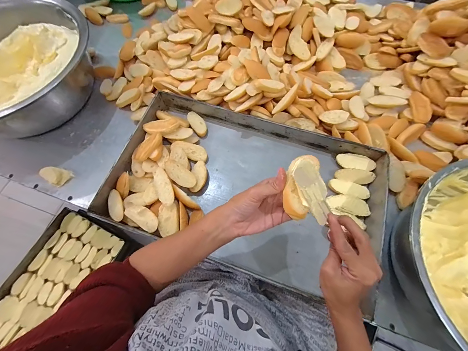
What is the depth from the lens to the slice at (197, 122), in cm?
59.1
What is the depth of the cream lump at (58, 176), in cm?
54.8
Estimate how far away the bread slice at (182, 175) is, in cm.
50.3
